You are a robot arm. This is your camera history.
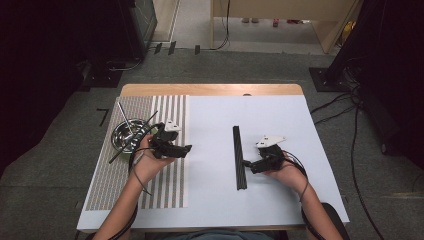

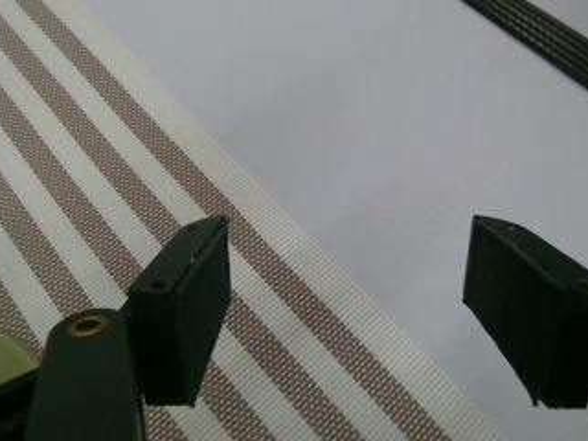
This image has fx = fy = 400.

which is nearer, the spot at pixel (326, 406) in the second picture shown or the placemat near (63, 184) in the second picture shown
The spot at pixel (326, 406) in the second picture shown.

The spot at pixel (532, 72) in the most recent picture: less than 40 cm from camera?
Yep.

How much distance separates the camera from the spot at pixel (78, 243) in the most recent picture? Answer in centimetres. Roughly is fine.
~17 cm.

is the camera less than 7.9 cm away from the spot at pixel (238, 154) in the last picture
Nope.

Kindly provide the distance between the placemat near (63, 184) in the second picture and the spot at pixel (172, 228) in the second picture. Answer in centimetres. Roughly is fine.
~6 cm.

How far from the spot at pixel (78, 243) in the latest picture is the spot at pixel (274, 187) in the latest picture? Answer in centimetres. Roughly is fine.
~9 cm.

